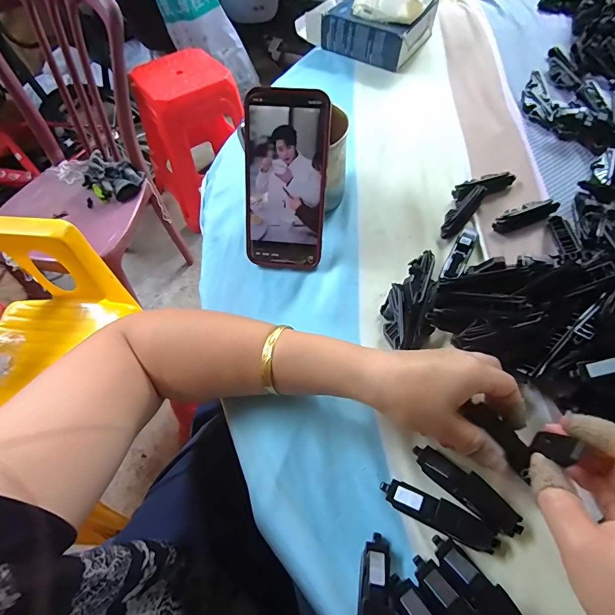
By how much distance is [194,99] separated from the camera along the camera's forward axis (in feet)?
4.21

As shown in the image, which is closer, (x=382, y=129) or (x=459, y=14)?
(x=382, y=129)

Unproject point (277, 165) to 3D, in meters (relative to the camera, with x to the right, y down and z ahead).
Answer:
(-0.028, -0.133, 0.358)

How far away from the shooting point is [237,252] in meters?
0.41

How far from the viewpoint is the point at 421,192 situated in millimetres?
449

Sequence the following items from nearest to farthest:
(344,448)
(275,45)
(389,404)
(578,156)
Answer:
1. (389,404)
2. (344,448)
3. (578,156)
4. (275,45)

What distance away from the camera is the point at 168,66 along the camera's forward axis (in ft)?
4.48

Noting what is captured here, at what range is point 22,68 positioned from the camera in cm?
144.2

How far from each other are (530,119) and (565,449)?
1.580ft

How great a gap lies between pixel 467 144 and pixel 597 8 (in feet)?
1.31

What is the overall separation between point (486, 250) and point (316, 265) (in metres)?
0.18

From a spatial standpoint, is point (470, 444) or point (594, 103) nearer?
point (470, 444)

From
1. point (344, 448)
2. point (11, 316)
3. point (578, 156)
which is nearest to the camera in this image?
point (344, 448)

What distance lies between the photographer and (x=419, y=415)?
25.0cm

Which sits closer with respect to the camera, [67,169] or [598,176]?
[598,176]

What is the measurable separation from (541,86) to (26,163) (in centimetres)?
184.5

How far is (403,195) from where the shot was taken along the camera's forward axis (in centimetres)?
44.7

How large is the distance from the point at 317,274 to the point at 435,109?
1.090ft

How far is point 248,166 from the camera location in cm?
36.1

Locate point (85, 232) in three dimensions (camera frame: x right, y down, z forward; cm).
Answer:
(-59.6, -20.2, 102.4)

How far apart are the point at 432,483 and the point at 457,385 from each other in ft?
0.28

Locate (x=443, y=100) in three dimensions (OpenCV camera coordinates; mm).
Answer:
(197, -300, 553)

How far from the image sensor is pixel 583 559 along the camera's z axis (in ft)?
0.64
